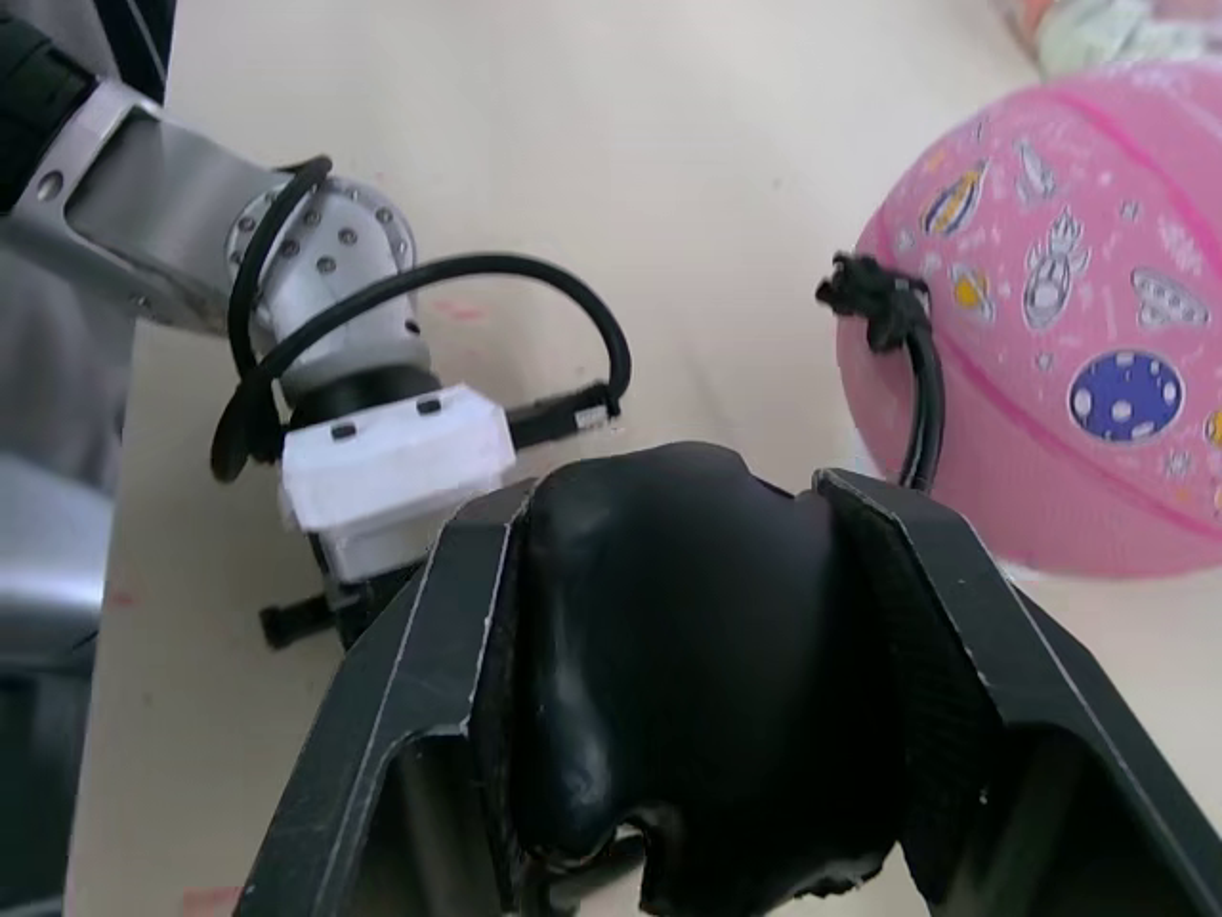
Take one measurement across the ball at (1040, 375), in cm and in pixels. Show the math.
Physical size ≈ 15.5 cm
Edge pixels: (1040, 88), (1040, 570)
Apparent size = 570 - 88 = 482 px
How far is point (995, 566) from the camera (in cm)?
6.7
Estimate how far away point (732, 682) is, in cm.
6.9
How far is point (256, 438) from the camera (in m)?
0.228
